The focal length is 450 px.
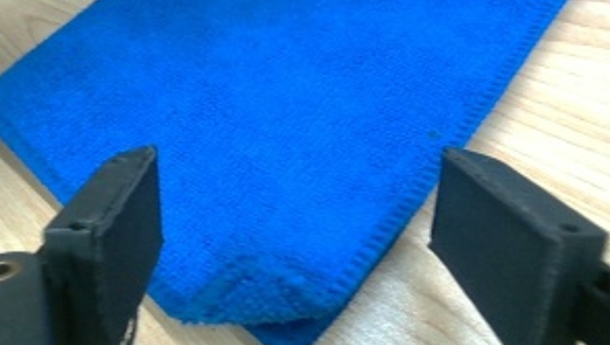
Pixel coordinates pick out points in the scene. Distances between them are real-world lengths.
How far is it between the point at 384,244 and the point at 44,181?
10.0 cm

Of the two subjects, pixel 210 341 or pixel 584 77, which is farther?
pixel 584 77

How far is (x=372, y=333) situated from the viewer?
0.119 metres

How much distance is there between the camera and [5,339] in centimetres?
4.9

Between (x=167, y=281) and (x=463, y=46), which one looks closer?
(x=167, y=281)

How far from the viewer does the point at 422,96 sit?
0.475 feet

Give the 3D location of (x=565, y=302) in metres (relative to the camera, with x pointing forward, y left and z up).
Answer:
(0.070, -0.037, -0.019)

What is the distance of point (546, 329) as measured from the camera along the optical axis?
0.235ft

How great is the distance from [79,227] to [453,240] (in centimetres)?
6.8

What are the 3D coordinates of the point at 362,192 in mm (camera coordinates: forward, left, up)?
(130, -16, -5)

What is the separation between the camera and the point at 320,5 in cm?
16.7

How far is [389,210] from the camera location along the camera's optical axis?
0.127 m

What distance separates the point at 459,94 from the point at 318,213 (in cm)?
6.0

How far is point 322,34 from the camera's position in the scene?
0.160 metres

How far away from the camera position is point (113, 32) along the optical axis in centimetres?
16.6

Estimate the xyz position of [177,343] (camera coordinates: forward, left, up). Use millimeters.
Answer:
(119, 34, -45)

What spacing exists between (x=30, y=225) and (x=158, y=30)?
84 millimetres

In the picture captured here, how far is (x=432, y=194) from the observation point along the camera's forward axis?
13.0cm

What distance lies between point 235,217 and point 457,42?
9.5 cm

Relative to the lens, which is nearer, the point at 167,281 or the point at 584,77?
the point at 167,281

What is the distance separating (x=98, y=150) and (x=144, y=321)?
0.052 m
